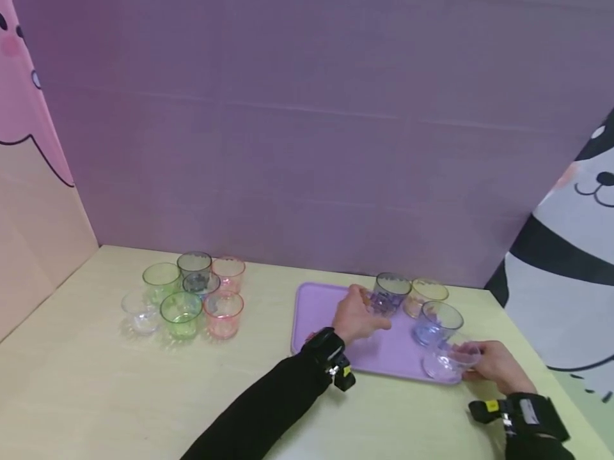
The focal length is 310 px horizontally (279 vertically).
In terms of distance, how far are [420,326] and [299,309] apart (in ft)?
0.787

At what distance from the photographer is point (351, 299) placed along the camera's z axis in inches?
22.22

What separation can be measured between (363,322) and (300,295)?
189 millimetres

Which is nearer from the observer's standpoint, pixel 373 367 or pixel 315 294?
pixel 373 367

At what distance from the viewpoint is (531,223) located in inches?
28.17

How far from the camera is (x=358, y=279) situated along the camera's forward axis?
2.707 feet

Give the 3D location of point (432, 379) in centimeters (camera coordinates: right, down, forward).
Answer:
(22.3, 29.7, 57.5)

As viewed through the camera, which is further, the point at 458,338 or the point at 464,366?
the point at 458,338

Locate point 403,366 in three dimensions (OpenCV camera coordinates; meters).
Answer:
(0.175, 0.277, 0.584)

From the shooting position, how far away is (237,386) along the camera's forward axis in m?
0.489

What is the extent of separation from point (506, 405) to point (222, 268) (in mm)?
531

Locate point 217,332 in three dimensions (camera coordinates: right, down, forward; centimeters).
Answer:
(-16.9, 21.4, 55.8)

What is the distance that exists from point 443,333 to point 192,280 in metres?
0.491

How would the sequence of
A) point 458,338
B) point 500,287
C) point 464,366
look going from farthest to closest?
point 500,287 > point 458,338 > point 464,366

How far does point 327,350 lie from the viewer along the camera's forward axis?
1.494 ft

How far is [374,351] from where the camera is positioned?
1.958 feet

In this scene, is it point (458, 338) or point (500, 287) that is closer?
point (458, 338)

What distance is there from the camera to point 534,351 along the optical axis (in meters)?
0.679

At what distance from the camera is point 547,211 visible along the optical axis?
67.5 centimetres

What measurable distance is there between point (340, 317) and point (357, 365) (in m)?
0.121

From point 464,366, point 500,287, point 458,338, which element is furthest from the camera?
point 500,287

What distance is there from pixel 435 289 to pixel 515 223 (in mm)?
265

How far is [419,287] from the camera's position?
684mm
